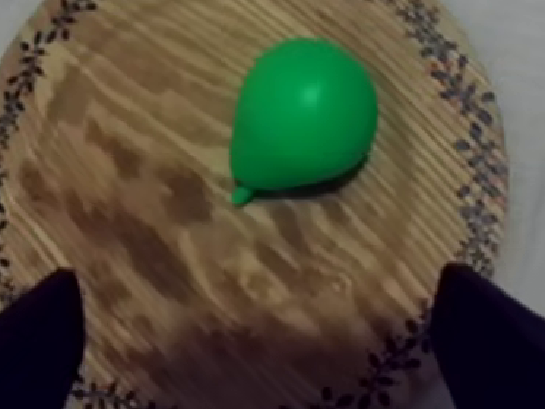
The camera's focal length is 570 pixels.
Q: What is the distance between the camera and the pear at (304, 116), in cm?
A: 25.6 cm.
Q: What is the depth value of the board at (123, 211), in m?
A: 0.331 m.
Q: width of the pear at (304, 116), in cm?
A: 7.0 cm.
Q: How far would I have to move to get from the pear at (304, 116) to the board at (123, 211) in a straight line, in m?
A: 0.134 m.
